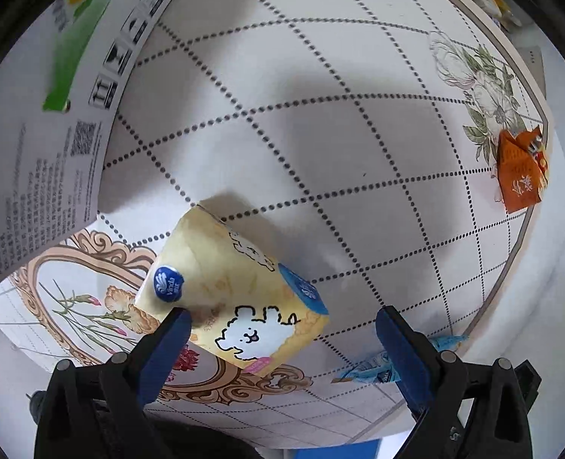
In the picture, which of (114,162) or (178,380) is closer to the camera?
(114,162)

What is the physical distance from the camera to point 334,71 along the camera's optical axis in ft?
0.28

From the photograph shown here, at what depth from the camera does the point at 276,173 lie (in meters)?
0.10

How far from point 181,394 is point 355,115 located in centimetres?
22.9

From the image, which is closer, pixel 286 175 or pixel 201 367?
pixel 286 175

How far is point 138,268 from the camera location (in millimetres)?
105

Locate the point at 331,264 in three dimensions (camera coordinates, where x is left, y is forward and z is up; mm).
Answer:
(-25, 115, -18)

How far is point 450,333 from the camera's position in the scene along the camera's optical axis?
15.8 centimetres

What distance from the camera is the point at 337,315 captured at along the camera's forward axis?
0.417ft

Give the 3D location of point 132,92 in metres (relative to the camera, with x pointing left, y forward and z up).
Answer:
(0.068, 0.076, 0.064)

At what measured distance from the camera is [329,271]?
116 millimetres

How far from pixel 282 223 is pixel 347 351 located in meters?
0.10

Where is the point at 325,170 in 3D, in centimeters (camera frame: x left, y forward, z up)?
(-1.9, 9.9, 2.6)

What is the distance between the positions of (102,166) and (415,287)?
19.0cm

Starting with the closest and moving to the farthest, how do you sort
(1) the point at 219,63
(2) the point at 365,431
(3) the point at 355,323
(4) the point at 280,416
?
(1) the point at 219,63 → (3) the point at 355,323 → (4) the point at 280,416 → (2) the point at 365,431

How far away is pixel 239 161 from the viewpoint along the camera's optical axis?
0.309 feet

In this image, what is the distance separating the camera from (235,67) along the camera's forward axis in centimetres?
8.0

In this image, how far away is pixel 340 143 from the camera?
0.10 m

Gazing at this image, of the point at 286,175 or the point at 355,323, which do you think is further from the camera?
the point at 355,323

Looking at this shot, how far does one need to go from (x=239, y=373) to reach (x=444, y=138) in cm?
19.9

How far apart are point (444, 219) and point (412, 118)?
63mm

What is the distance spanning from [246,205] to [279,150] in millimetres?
28

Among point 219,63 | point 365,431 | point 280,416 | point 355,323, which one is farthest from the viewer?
point 365,431
